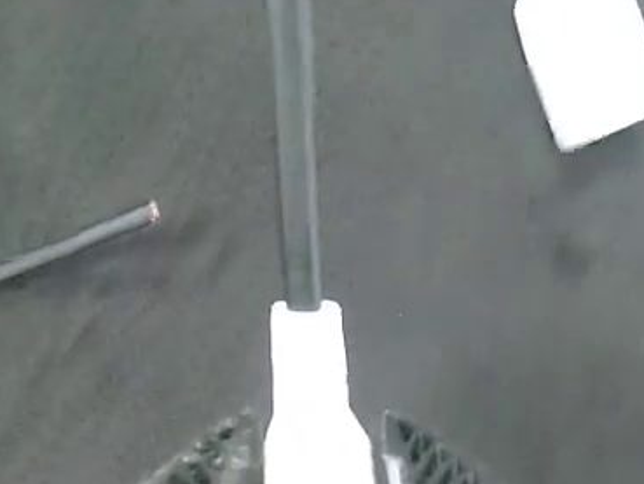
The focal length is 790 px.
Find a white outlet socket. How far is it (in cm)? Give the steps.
Position in the image: (590, 44)
Edges: (527, 60), (643, 18)
Size in pixels = sqrt((643 - 527)^2 + (60 - 18)^2) = 123 px
Physical size ≈ 3.8 cm
Distance from the camera = focal length * physical size / size in pixels = 790 * 3.8 / 123 = 24.4 cm
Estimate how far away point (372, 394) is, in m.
0.246
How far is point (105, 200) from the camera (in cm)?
22.3
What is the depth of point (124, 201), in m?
0.225
